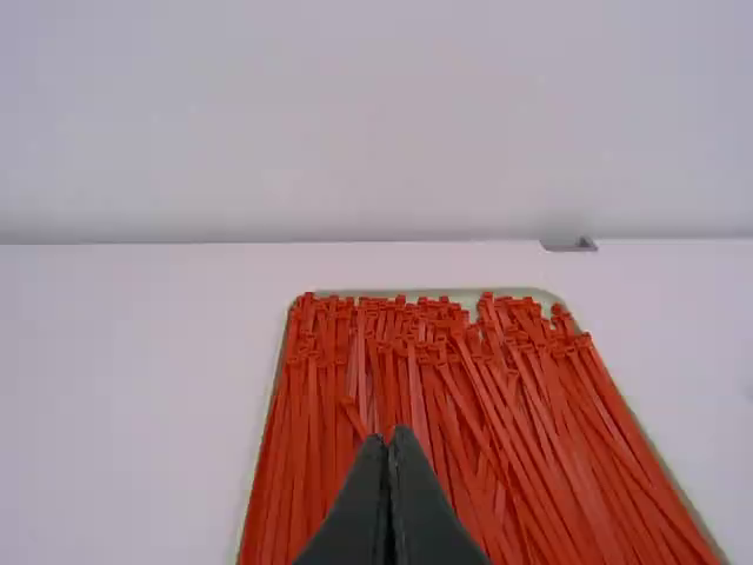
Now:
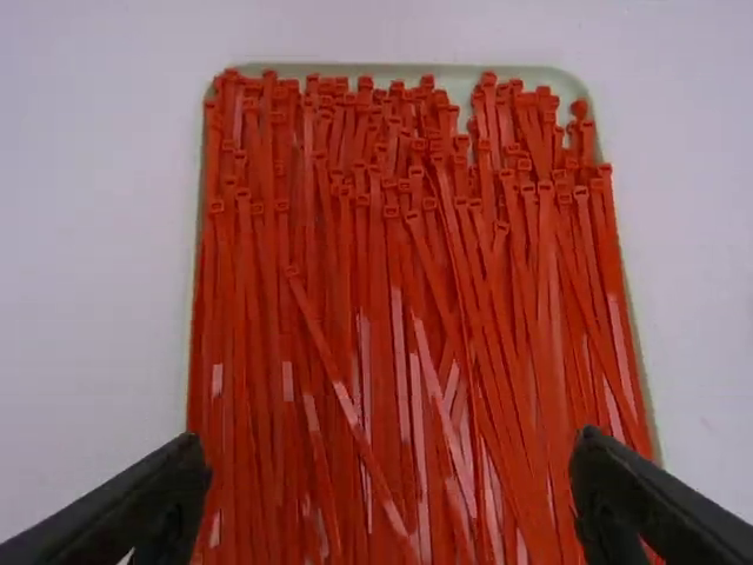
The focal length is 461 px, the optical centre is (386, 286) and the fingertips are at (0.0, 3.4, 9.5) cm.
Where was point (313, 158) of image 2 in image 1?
[364, 336]
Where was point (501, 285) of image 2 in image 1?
[521, 410]
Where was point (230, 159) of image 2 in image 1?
[303, 338]
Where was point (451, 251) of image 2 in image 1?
[475, 387]
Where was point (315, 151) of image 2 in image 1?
[366, 331]
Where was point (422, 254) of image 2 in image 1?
[452, 389]
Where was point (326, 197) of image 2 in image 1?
[374, 357]
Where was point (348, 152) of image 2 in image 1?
[390, 333]
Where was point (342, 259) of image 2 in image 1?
[387, 392]
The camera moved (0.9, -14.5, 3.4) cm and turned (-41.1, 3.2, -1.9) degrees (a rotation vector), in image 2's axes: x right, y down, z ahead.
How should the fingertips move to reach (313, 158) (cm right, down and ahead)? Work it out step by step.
In image 1: (364, 336)
Lens distortion: small
Without the rotation = (364, 336) rotated by (41.1, -3.2, 1.9) degrees = (334, -38)
Parallax in y = -38 - 158 = -196 px
Pixels from centre = -38 - 286 = -324 px
Depth = (focal length · move down - pixels from centre · move ahead) / parallax = (461 · (-14.5) - (-324) · 3.4) / (-196) = (-6684.5 - (-1101.6)) / (-196) = -5582.9 / (-196) = 28.5 cm
Right of the camera = (x - centre x) · depth / focal length = (313 - 386) · 28.5 / 461 = -4.5 cm
Down from the camera = (y - centre y) · depth / focal length = (158 - 286) · 28.5 / 461 = -7.9 cm
From the fingertips = (right, down, depth) - fingertips = (-4.5, -7.9, 28.5) - (0.0, 3.4, 9.5) = (-4.5, -11.3, 19.0) cm
Would closing now pinch that exact spot? no
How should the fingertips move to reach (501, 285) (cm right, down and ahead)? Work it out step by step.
In image 1: (521, 410)
Lens distortion: small
Without the rotation = (521, 410) rotated by (41.1, -3.2, 1.9) degrees = (502, 66)
Parallax in y = 66 - 285 = -219 px
Pixels from centre = 66 - 286 = -220 px
Depth = (focal length · move down - pixels from centre · move ahead) / parallax = (461 · (-14.5) - (-220) · 3.4) / (-219) = (-6684.5 - (-748)) / (-219) = -5936.5 / (-219) = 27.1 cm
Right of the camera = (x - centre x) · depth / focal length = (501 - 386) · 27.1 / 461 = 6.8 cm
Down from the camera = (y - centre y) · depth / focal length = (285 - 286) · 27.1 / 461 = -0.1 cm
From the fingertips = (right, down, depth) - fingertips = (6.8, -0.1, 27.1) - (0.0, 3.4, 9.5) = (6.8, -3.5, 17.6) cm
Would closing now pinch that exact spot? no
